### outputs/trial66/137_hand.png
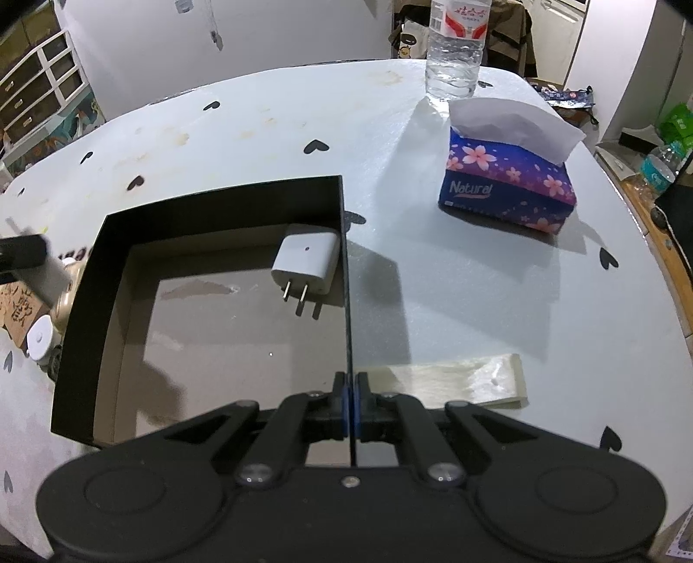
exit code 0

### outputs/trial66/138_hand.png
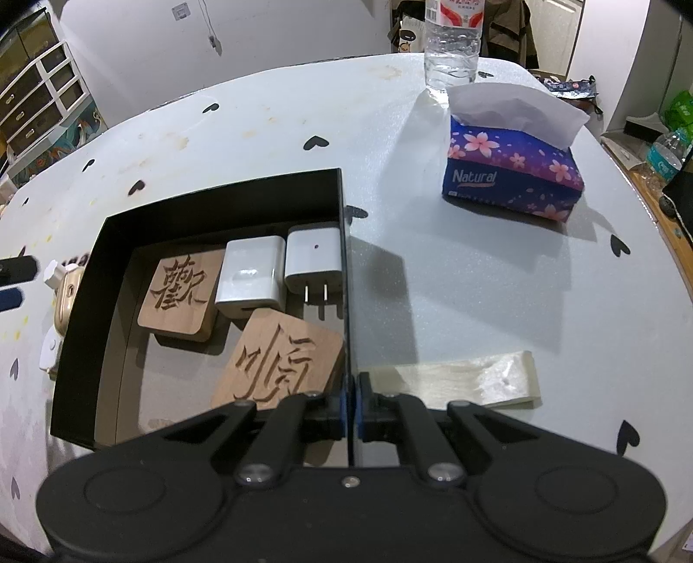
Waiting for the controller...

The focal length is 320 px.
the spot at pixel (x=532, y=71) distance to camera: 115.6 centimeters
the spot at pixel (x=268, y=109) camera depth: 36.2 centimeters
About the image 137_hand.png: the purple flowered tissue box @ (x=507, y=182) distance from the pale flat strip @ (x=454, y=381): 15.7 centimeters
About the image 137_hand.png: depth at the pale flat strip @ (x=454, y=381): 20.2 centimeters
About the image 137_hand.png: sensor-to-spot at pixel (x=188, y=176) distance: 31.5 centimeters
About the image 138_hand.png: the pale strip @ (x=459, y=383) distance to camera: 19.0 centimeters
